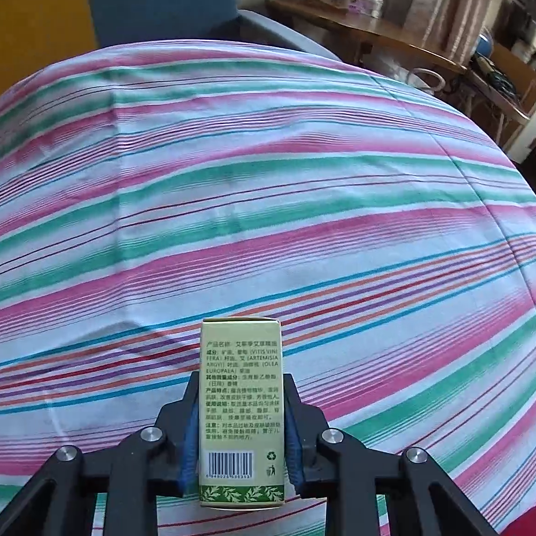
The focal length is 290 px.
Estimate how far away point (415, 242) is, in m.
0.169
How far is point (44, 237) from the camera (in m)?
0.165
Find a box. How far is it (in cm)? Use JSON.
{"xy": [241, 382], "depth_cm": 9.7}
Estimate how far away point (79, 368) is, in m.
0.134
